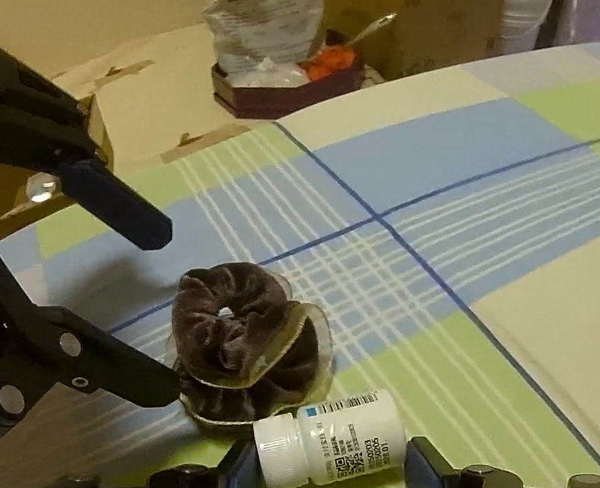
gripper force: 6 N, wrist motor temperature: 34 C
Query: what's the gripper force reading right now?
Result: the gripper force is 6 N.
Query: Say which is more distant from the camera: the point at (534,74) or the scrunchie located at (247,348).
Result: point at (534,74)
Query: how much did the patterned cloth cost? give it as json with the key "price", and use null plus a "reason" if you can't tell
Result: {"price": null, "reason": "can't tell the price from a photo"}
Query: Find the distance between the point at (66,141) and the camera. Use meters. Just the number.
Result: 0.179
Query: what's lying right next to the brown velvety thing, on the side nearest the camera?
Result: a small white bottle
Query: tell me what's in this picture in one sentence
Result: a black robot gripper is over a blue, green and cream checked cloth with a brown velvety scrunchie and a small white bottle on it, and there's a dark box of stuff in the background.
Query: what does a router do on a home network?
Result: it passes data between your devices and the internet.
